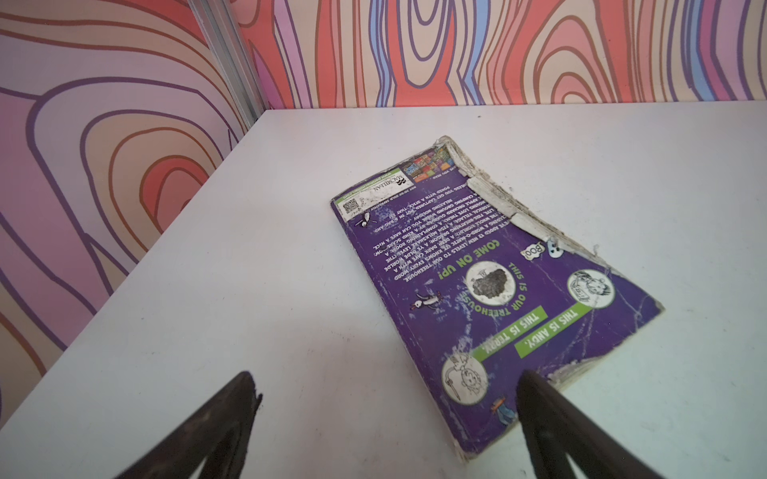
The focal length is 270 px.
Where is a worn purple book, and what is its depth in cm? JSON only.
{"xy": [501, 300], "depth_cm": 16.2}
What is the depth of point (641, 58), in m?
0.339
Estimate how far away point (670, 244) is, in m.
0.207
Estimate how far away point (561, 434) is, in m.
0.072
